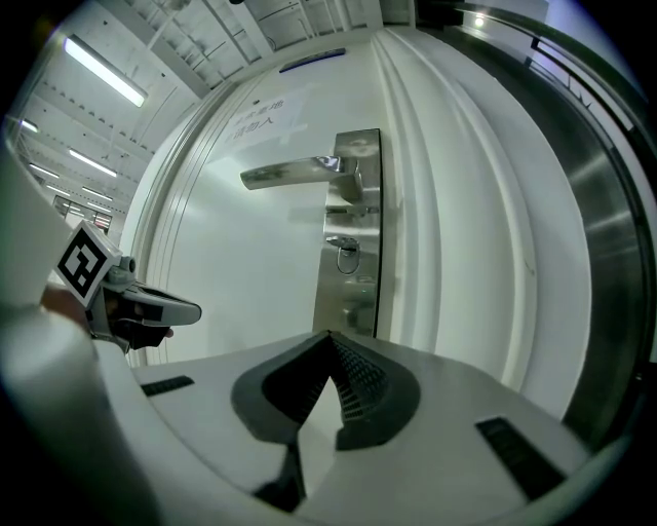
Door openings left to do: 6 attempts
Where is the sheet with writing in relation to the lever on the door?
The sheet with writing is on the door, above the lever.
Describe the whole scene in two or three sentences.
A wide-angle view shows a white door with shiny metal hardware, seen from behind a gripper with dark ridged fingers. On the left is a device carrying a black-and-white square marker. Above, long lights hang from a white industrial-style ceiling.
How much is the distance from the point seen at 354,298 to the spot at 274,196? Use m. Round it.
Approximately 0.20 meters
Checking: how far is the handle seen at 293,171 from my camera right now? Use m. Round it.
Approximately 0.14 meters
How much distance separates the camera from the spot at 410,162? Use m. Round it.
Approximately 0.16 meters
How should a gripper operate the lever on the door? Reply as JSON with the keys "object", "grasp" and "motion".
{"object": "door lever", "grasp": "close the fingers around the free end of the lever, away from its pivot", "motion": "press it down gently in an arc, then ease the door open without forcing it"}
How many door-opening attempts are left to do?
There are 6 attempts left to do.
What is the depth value of the spot at 304,263? Use m. Round it.
Approximately 0.19 meters
